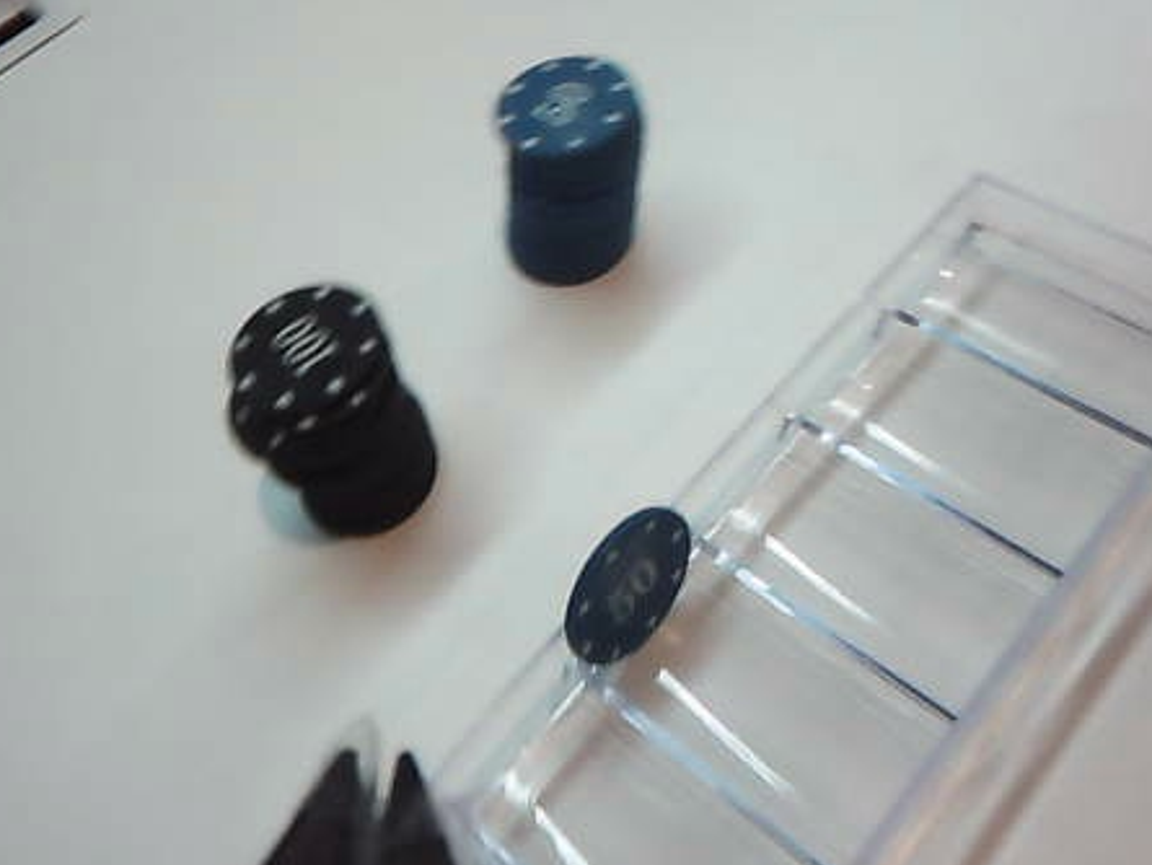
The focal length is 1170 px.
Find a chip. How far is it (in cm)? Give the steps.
Location: (630, 586)
Opposite edges: (576, 656), (682, 515)
Apparent size = sqrt((682 - 576)^2 + (656 - 515)^2) = 176 px
True size: about 3.9 cm
Depth = focal length * true size / apparent size = 1170 * 3.9 / 176 = 25.9 cm
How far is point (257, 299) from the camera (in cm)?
36.7
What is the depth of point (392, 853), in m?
0.08
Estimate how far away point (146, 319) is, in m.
0.37
